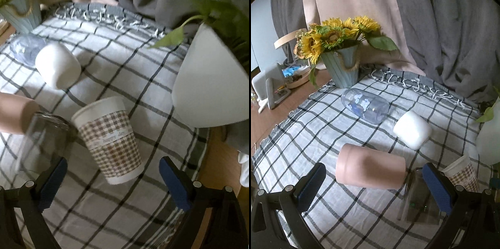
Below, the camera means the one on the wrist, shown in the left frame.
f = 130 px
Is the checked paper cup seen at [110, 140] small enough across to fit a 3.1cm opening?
No.
